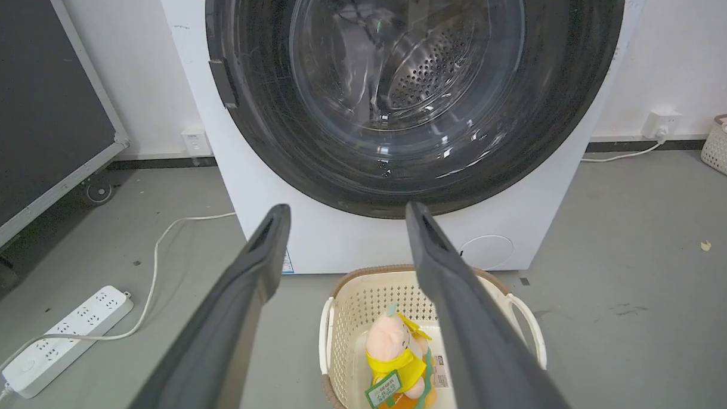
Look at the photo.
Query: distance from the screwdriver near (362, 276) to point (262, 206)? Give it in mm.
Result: no screwdriver in this image
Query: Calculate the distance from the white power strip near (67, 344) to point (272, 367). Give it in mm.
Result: 438
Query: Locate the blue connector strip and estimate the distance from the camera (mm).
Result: no blue connector strip visible
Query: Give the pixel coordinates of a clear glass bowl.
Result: not in frame
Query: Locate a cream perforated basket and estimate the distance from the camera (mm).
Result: (340, 321), 492 mm
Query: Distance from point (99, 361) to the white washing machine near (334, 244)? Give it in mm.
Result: 533
